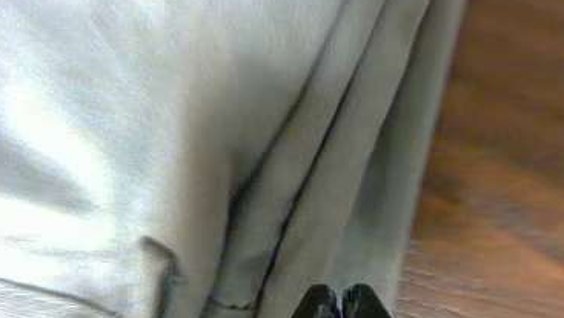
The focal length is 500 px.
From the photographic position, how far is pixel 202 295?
0.334ft

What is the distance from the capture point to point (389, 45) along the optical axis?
0.336ft

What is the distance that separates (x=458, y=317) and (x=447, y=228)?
0.89 inches

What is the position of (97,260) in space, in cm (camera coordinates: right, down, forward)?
(-3.5, 1.9, 10.2)

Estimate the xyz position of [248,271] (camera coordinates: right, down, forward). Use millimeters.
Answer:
(-7, 23, 105)

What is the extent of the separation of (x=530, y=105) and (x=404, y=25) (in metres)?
0.039

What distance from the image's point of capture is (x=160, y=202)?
9.9 cm

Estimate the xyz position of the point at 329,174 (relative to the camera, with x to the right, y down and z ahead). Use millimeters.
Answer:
(10, 3, 105)

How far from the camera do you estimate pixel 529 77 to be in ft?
0.375

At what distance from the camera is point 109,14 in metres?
0.099

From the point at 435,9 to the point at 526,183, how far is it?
0.157ft

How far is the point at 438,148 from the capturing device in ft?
0.388

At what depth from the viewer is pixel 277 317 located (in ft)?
0.356

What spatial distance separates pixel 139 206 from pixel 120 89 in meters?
0.023

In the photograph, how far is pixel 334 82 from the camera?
0.100m

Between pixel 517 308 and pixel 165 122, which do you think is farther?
pixel 517 308

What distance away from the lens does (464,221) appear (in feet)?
0.391

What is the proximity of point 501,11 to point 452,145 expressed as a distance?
0.035 metres
